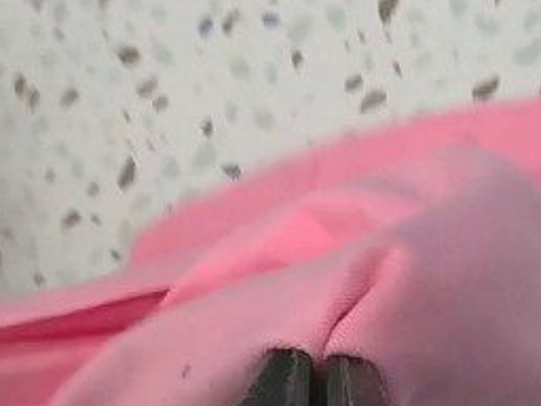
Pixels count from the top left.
[INFO] more distant: the surface at (106,43) or the surface at (277,125): the surface at (106,43)
[INFO] the surface at (39,113) vs the surface at (337,320) farther: the surface at (39,113)
[INFO] the surface at (13,5) minus the surface at (284,117) depth: 175 millimetres
[INFO] camera depth of the surface at (34,62): 729 millimetres
[INFO] the surface at (39,113) to the surface at (277,125) straight line: 228 millimetres
[INFO] Euclidean distance the surface at (284,117) to the surface at (106,43): 189 millimetres
